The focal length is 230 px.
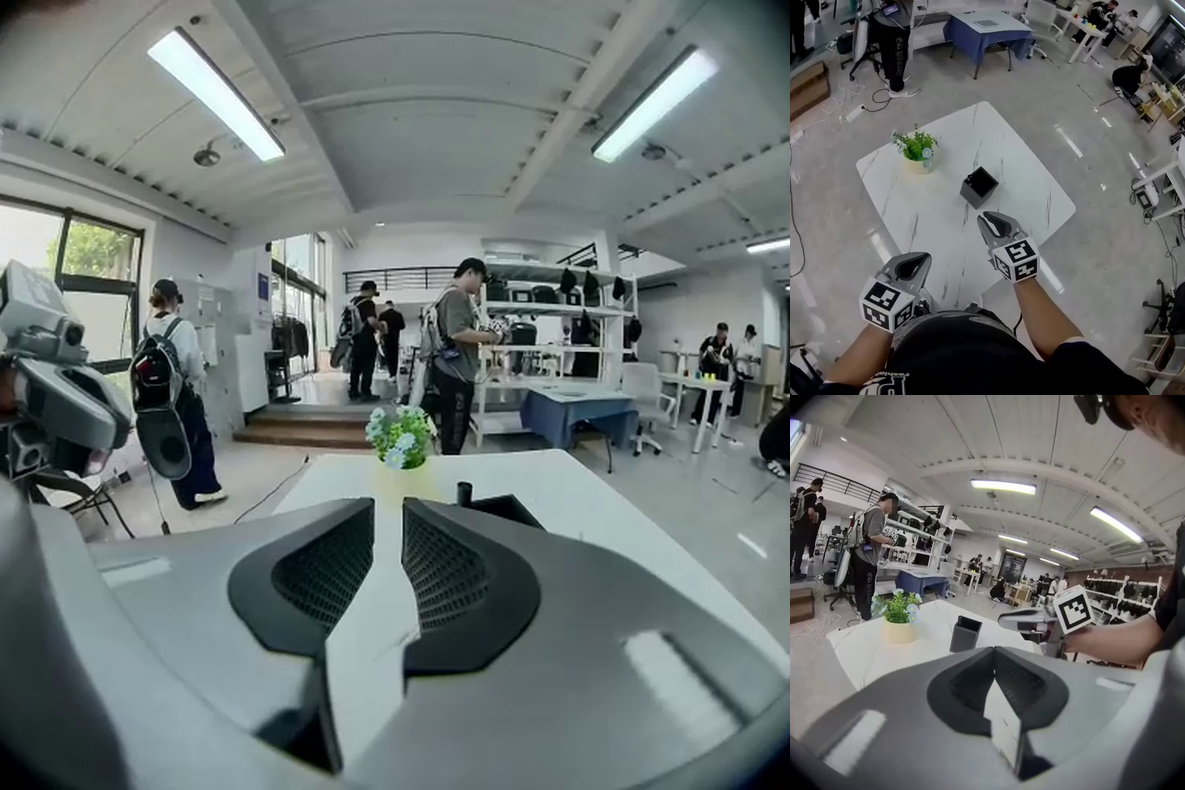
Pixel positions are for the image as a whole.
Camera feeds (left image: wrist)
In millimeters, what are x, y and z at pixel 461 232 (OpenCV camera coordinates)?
(1392, -3334, 4083)

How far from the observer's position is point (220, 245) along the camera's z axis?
8.029ft

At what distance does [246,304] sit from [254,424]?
1.95m

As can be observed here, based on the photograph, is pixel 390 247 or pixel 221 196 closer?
pixel 221 196

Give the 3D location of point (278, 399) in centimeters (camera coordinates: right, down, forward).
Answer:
(-184.8, 7.0, 346.3)

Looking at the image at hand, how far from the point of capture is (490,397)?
3246 millimetres

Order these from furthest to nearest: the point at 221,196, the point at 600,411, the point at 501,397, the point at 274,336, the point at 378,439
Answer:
the point at 274,336
the point at 501,397
the point at 221,196
the point at 600,411
the point at 378,439

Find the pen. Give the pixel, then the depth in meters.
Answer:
(465,494), 0.235 meters

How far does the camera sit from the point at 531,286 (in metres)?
2.12

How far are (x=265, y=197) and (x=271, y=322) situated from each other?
2268mm

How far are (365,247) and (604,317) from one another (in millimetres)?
4406

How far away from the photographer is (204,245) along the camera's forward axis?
2.19 m

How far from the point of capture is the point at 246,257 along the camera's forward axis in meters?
3.03

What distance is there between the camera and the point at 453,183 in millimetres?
2010

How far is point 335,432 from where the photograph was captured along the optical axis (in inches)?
98.77

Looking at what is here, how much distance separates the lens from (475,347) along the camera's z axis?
4.999 feet

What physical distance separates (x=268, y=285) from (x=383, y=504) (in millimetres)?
4609
